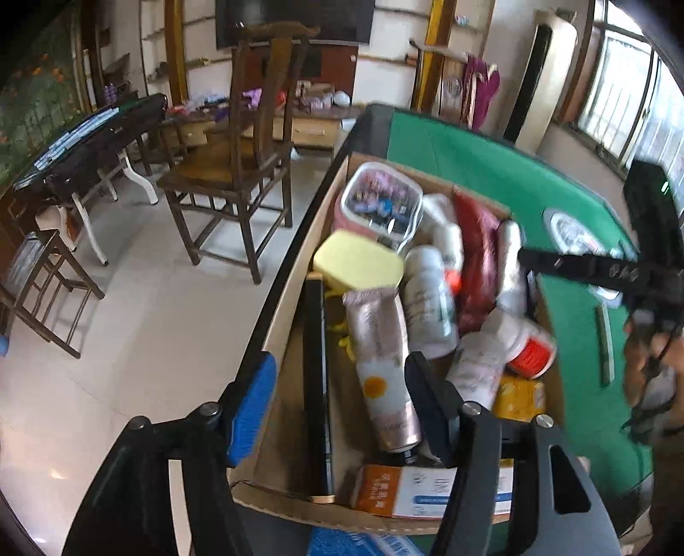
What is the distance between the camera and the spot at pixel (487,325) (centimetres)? Approx. 15.6 cm.
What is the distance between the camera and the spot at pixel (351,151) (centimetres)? Approx. 37.0 cm.
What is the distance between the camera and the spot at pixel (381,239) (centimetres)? Approx. 20.4 cm.
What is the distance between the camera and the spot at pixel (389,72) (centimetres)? Approx. 157.1 cm.
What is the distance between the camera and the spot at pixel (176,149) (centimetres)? Approx. 167.2 cm.
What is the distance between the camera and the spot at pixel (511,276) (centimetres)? Approx. 19.4 cm.
